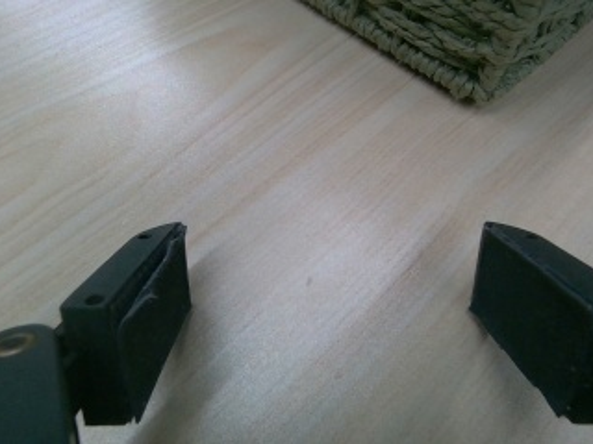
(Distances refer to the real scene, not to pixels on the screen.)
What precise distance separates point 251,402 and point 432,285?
0.238 feet

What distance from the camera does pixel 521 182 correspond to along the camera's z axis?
0.542ft

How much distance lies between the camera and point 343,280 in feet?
0.46

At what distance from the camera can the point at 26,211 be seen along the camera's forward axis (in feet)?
0.50

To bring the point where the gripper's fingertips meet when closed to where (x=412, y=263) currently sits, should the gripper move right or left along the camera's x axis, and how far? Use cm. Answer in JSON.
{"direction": "right", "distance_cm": 3.3}

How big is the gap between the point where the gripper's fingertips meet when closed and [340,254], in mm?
34

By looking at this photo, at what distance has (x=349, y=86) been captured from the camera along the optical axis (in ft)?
0.62

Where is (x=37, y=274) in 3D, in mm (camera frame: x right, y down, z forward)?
(-91, 19, 140)

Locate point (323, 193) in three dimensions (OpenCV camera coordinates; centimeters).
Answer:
(1.1, -1.1, 15.9)

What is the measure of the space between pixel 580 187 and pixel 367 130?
9.0cm

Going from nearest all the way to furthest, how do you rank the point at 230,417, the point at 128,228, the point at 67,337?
the point at 67,337 < the point at 230,417 < the point at 128,228

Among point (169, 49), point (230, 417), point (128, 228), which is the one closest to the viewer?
point (230, 417)

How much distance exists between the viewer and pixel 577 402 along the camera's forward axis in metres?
0.07

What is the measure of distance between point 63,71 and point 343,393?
0.623 ft

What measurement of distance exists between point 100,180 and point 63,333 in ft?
0.35

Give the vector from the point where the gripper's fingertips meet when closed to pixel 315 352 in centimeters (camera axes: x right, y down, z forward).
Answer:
(-0.2, 3.4, 1.6)

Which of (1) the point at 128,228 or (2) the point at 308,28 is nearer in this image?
(1) the point at 128,228

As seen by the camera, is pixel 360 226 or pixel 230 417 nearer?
pixel 230 417

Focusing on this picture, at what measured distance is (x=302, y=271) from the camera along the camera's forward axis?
14.3 centimetres

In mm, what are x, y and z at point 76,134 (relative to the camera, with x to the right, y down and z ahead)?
(-95, -38, 172)

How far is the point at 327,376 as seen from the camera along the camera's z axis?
126 mm

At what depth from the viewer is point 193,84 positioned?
0.19 m

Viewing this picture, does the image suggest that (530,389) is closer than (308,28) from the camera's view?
Yes

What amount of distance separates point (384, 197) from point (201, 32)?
0.427 feet

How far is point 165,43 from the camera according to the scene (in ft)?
0.66

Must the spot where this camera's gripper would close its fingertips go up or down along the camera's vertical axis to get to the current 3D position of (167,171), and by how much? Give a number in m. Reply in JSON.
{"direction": "up", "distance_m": 0.028}

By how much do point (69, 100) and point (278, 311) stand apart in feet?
0.45
